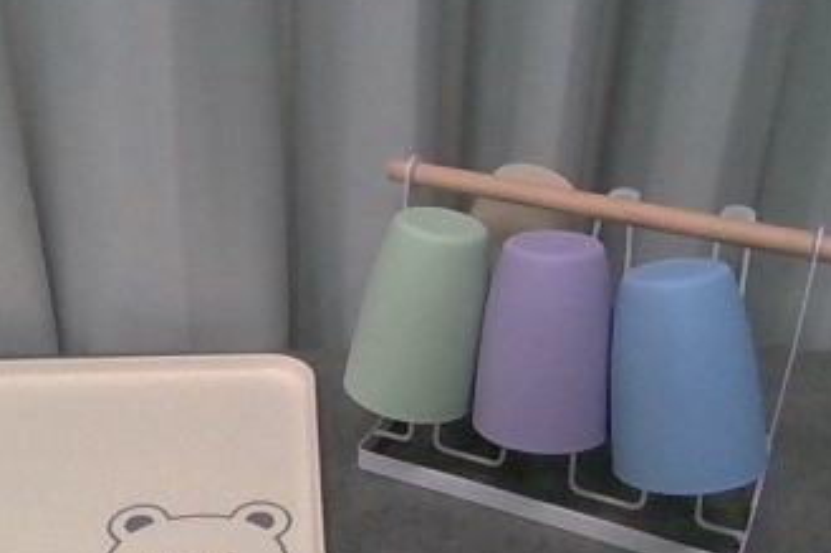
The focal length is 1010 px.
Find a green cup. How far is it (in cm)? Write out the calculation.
Location: (412, 354)
Opposite edges: (403, 419), (432, 209)
Span in pixels = sqrt((432 - 403)^2 + (419 - 209)^2) = 212 px
Physical span ≈ 12.1 cm
Distance from the camera = focal length * physical span / span in pixels = 1010 * 12.1 / 212 = 57.6 cm
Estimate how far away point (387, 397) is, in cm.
58.3
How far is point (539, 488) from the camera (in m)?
0.605
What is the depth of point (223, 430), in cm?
67.2
